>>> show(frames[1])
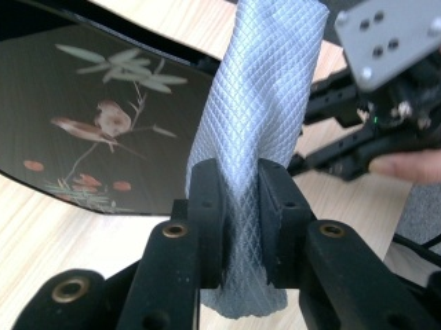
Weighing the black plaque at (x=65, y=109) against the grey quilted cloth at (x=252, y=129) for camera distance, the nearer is the grey quilted cloth.
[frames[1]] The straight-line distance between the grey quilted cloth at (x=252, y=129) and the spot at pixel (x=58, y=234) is 12 in.
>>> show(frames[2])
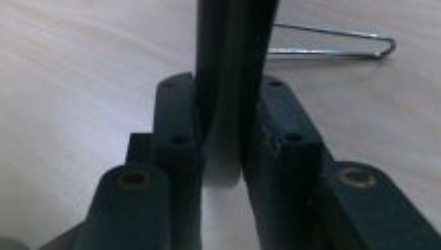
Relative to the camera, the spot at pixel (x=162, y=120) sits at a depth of 3 in.
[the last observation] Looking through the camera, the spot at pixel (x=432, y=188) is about 7 in away.
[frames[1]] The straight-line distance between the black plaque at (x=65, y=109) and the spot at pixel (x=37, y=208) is 9 in.
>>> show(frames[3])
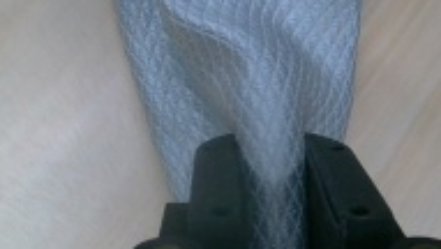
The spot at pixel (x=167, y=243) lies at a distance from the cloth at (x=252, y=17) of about 2 in.
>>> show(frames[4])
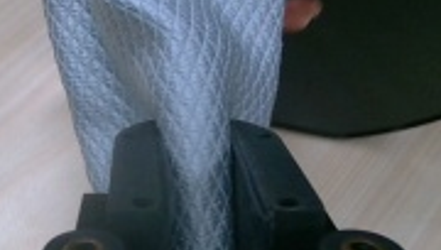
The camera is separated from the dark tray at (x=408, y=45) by 8 in.
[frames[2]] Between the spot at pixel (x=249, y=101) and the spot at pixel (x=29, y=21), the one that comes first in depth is the spot at pixel (x=249, y=101).
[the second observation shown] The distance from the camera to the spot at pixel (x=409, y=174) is 7 in.
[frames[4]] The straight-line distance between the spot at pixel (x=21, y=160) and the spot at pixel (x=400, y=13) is 7 in.
